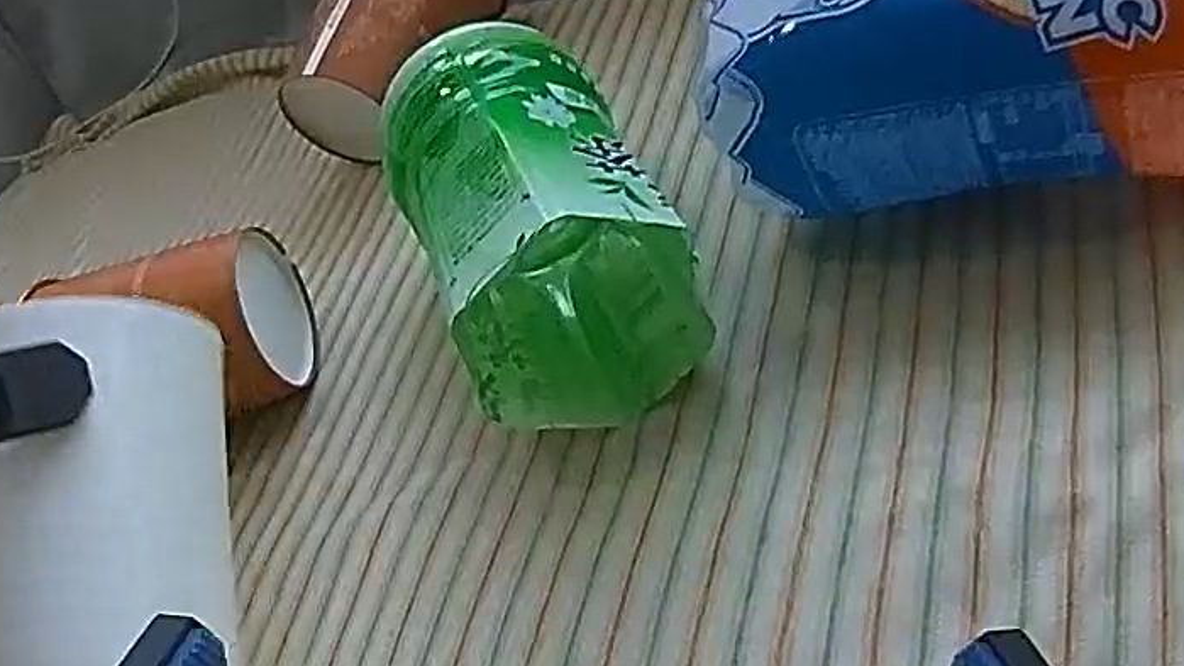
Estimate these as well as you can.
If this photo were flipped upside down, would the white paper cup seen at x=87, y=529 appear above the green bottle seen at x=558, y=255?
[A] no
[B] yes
B
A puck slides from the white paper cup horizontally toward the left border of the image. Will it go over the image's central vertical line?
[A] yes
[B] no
B
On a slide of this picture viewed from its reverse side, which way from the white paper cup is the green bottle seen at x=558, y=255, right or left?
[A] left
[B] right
A
